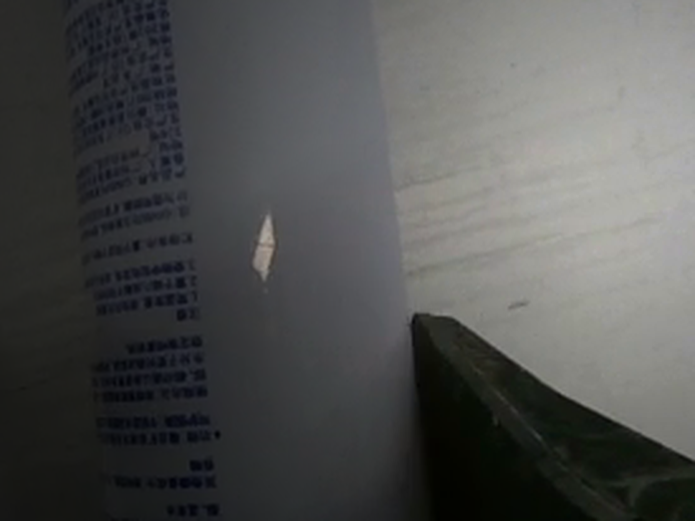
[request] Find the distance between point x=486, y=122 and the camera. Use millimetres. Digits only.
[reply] 167
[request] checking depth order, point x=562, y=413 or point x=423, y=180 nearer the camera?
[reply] point x=562, y=413
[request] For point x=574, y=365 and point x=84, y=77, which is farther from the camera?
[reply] point x=574, y=365
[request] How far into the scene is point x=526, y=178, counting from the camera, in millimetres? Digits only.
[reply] 167
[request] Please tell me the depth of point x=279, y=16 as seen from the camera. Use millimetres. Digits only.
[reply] 126
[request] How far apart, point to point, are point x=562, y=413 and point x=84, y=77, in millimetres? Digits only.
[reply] 70
